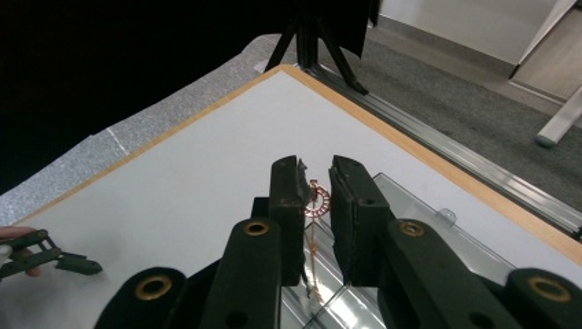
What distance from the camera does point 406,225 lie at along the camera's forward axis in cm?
7.2

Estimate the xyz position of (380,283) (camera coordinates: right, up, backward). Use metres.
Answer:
(0.023, -0.031, -0.077)

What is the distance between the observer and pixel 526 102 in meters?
1.383

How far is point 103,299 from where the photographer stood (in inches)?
12.47

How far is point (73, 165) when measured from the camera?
4.298ft

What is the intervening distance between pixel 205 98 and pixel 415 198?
134.6cm

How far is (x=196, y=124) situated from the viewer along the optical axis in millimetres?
464

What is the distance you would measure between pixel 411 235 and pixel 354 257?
0.66 inches

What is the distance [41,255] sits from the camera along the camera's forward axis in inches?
11.48

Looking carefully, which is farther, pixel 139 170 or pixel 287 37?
pixel 287 37

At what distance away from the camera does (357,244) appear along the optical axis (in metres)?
0.077

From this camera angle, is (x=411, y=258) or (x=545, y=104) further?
(x=545, y=104)

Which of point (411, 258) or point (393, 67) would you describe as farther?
point (393, 67)

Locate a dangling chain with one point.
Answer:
(316, 206)

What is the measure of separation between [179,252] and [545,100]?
1.702 meters

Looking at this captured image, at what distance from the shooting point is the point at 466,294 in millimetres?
52

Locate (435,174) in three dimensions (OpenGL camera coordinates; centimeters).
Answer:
(18.7, -1.4, -38.2)

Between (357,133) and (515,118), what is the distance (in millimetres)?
1286
